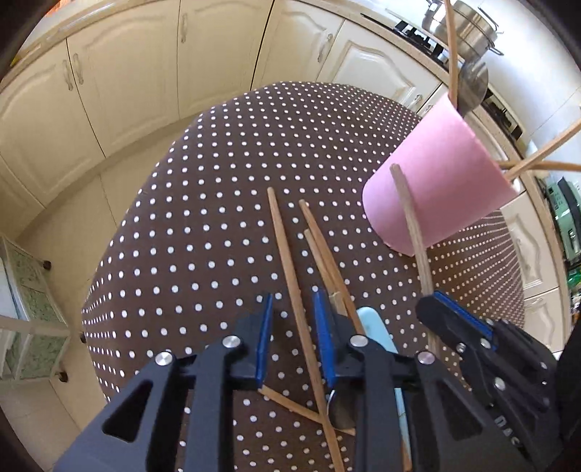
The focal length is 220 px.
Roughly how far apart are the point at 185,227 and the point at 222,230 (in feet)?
0.081

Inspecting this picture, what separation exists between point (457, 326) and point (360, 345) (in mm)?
62

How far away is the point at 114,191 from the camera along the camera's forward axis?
2.549 ft

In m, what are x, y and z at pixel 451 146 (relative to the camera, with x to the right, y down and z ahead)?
(0.088, -0.053, 0.092)

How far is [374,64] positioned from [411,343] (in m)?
0.807

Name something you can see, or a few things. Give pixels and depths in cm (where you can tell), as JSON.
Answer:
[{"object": "light blue utensil handle", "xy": [374, 330], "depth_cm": 13.3}, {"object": "steel pot", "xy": [468, 17]}, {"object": "tiled floor", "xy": [65, 218]}, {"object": "wooden chopstick", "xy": [410, 224], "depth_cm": 13.0}, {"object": "pink cup", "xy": [439, 188], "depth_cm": 11.1}, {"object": "brown dotted table", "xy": [203, 218], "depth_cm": 13.7}]

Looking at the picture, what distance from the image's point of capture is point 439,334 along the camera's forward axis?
96 millimetres

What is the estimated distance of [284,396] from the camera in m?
0.112

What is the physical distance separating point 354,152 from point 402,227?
0.095 m

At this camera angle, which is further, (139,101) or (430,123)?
(139,101)

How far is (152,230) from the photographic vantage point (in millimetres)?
124

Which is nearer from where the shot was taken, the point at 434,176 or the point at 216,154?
the point at 434,176

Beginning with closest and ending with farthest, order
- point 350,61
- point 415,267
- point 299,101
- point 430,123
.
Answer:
1. point 430,123
2. point 415,267
3. point 299,101
4. point 350,61

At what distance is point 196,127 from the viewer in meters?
0.163

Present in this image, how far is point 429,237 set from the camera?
0.479ft

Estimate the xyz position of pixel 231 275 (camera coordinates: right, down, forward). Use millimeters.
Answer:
(-37, 19, 130)

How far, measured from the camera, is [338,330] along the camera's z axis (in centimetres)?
8.8

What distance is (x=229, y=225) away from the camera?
0.141 metres
